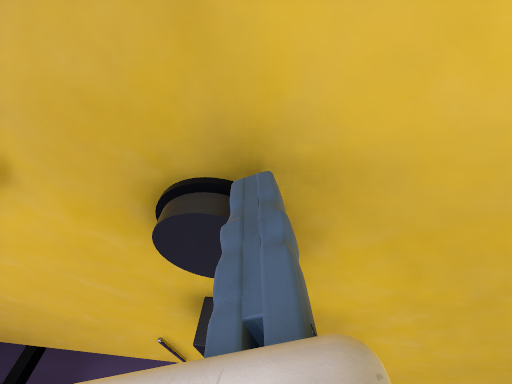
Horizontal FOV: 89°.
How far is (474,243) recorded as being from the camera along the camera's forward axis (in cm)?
17.4

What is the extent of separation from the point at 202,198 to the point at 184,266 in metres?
0.07

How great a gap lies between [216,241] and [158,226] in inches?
1.43

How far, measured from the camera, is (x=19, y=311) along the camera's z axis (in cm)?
42.9

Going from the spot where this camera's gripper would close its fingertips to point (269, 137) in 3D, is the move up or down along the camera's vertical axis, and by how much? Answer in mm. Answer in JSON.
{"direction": "up", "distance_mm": 28}

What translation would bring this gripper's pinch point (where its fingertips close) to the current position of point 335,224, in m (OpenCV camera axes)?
(0.054, 0.022, 0.039)

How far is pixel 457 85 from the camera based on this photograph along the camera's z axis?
0.342 feet

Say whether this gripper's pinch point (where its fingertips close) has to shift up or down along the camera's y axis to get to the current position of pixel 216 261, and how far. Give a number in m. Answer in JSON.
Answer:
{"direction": "down", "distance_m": 0.048}

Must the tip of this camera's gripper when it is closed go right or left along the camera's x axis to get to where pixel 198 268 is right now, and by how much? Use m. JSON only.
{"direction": "left", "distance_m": 0.042}

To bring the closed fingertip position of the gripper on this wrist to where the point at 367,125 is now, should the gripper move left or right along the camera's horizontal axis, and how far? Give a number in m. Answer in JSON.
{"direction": "right", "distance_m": 0.052}

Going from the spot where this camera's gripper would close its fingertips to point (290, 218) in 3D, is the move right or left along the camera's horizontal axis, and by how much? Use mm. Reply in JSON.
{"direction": "right", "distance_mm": 23}

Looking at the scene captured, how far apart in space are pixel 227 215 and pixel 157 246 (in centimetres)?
6.4

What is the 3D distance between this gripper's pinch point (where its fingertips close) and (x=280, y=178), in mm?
22

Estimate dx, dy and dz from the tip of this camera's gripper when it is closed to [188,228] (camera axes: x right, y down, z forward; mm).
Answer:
(-40, 22, 19)

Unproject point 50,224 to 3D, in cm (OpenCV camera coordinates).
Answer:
(-17.2, 2.7, 21.8)

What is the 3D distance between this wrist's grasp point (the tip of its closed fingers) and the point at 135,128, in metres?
0.07

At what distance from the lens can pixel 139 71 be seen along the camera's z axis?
115 mm

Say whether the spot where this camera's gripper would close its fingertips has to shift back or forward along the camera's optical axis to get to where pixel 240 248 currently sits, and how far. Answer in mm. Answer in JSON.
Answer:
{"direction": "back", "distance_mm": 46}

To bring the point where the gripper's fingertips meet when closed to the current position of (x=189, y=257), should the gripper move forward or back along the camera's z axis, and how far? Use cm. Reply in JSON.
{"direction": "forward", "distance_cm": 4.5}

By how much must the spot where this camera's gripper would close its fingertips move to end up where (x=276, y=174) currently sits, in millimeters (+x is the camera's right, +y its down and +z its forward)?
(12, -10, 13)
